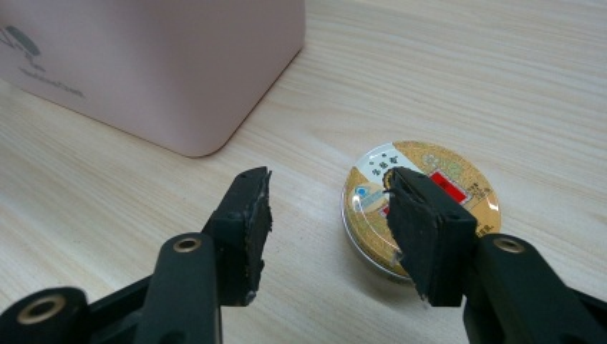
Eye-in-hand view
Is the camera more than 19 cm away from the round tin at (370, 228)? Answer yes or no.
No.
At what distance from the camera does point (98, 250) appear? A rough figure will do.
16 cm.
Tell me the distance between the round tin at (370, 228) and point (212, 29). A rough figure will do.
12 cm.
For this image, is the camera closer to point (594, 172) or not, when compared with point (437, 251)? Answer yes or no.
No.
